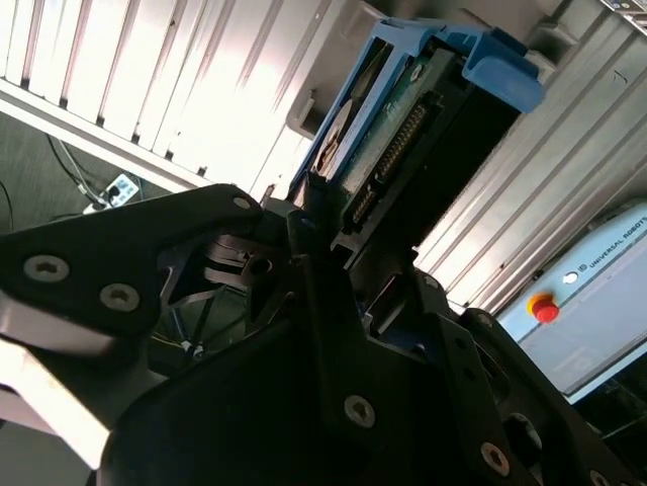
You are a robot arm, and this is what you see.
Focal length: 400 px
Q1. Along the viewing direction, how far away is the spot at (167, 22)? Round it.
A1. Approx. 0.39 meters.

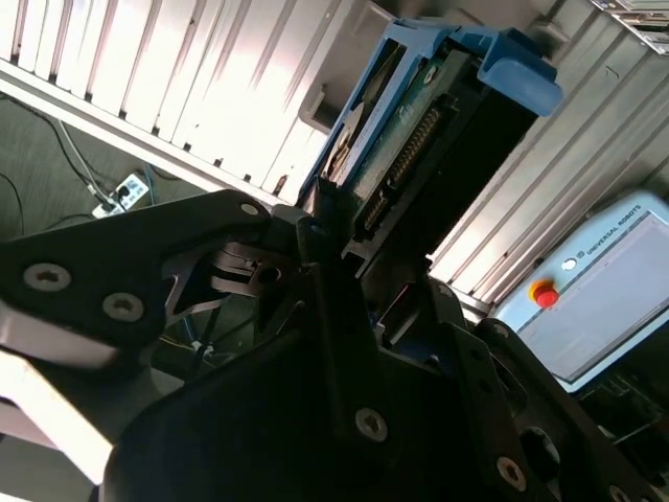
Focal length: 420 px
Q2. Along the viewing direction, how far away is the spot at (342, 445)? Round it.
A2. Approx. 0.06 meters.

